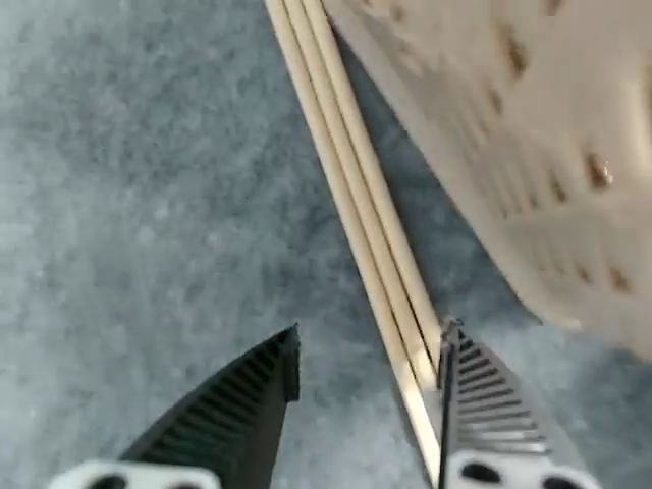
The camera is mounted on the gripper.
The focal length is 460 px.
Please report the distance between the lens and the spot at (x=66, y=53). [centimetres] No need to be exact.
Looks like 15 centimetres.

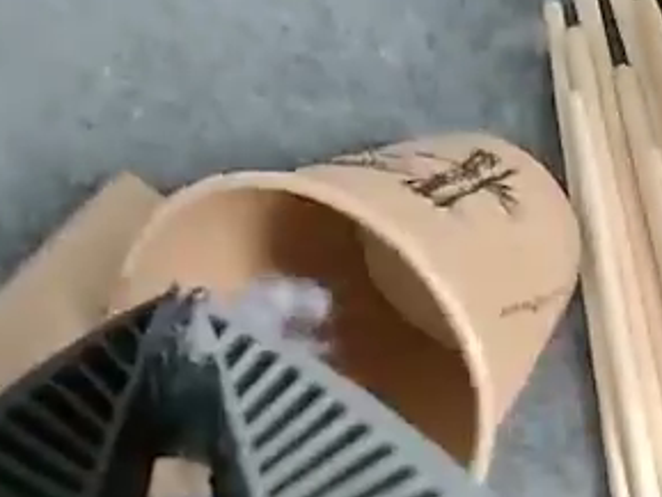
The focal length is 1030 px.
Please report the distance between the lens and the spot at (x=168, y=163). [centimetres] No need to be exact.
Looks like 28 centimetres.

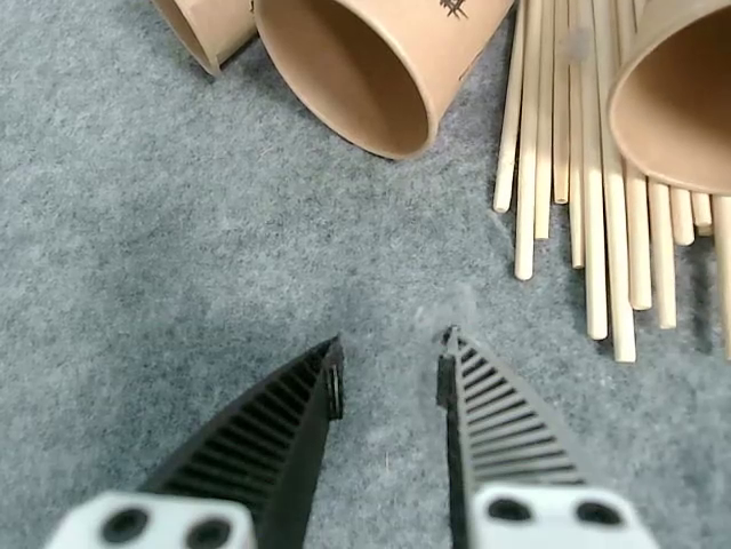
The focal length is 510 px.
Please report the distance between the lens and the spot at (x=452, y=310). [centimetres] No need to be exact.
Looks like 18 centimetres.

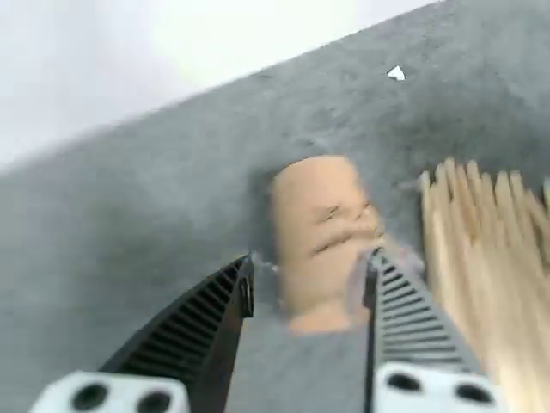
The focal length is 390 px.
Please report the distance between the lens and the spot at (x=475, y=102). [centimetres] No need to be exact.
Looks like 25 centimetres.

